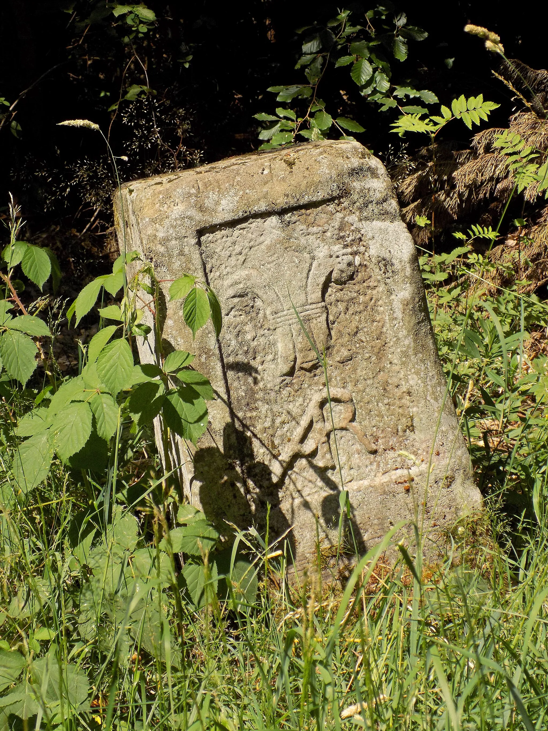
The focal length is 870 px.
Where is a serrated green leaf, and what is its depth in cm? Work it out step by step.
Location: (32, 462)
Opposite edges: (21, 491), (43, 431)
Span in pixels = sqrt((43 - 21)**2 + (491 - 431)**2) = 64 px
True span ~ 7.2 cm
Distance from the camera = focal length * true span / span in pixels = 870 * 7.2 / 64 = 97.9 cm
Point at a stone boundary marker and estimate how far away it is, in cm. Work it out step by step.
Location: (275, 363)
Opposite edges: (240, 158), (374, 542)
Span in pixels = sqrt((374 - 240)**2 + (542 - 158)**2) = 407 px
True span ~ 49.2 cm
Distance from the camera = focal length * true span / span in pixels = 870 * 49.2 / 407 = 105.2 cm
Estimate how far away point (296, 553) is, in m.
1.076
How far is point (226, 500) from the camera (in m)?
1.045
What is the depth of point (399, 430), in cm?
108.7
